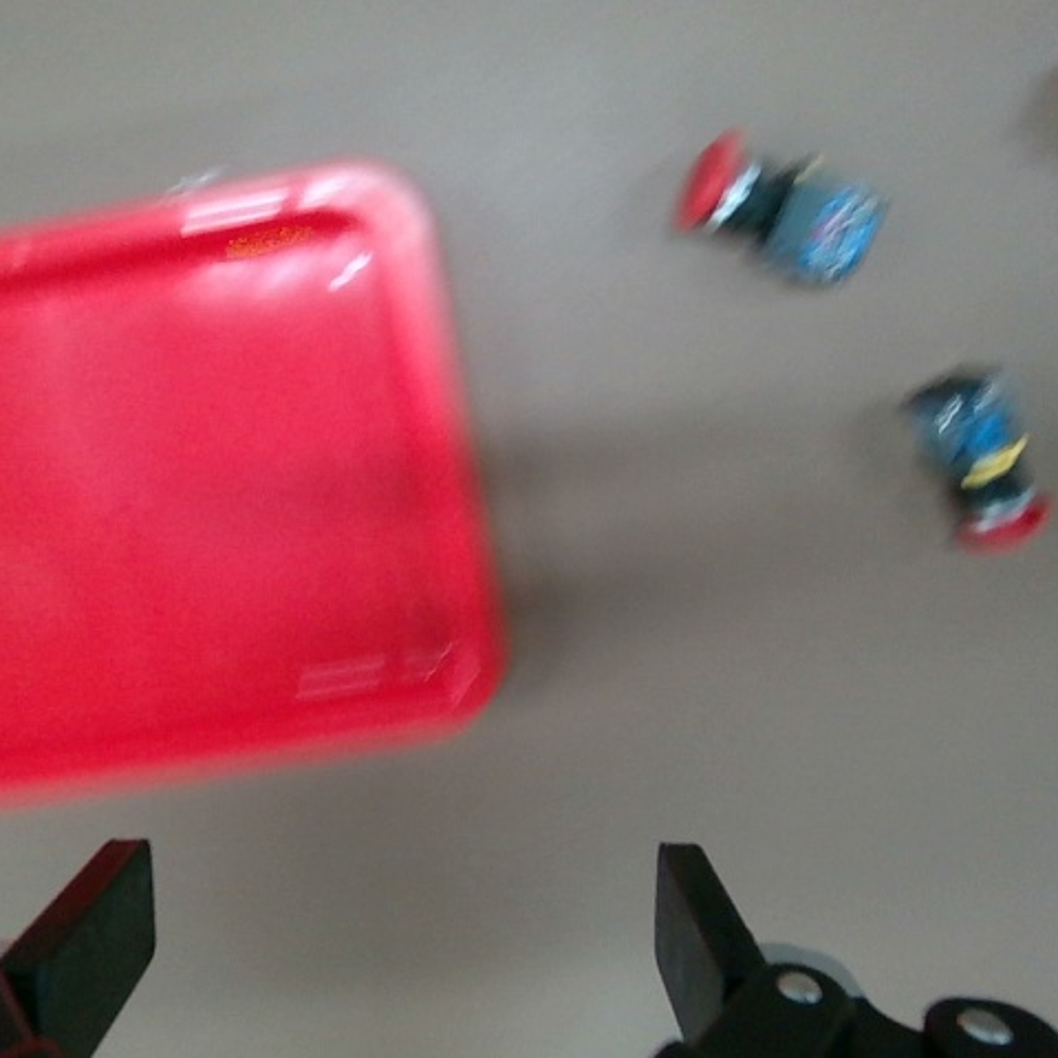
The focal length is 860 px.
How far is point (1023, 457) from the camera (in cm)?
41.7
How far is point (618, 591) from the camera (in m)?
0.440
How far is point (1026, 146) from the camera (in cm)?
37.6
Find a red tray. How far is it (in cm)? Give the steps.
Location: (117, 486)
Edge pixels: (70, 220), (163, 772)
Size in pixels = √((163 - 70)² + (772 - 220)²) = 560 px
Physical size ≈ 27.3 cm
Depth = focal length × physical size / size in pixels = 860 × 27.3 / 560 = 41.9 cm
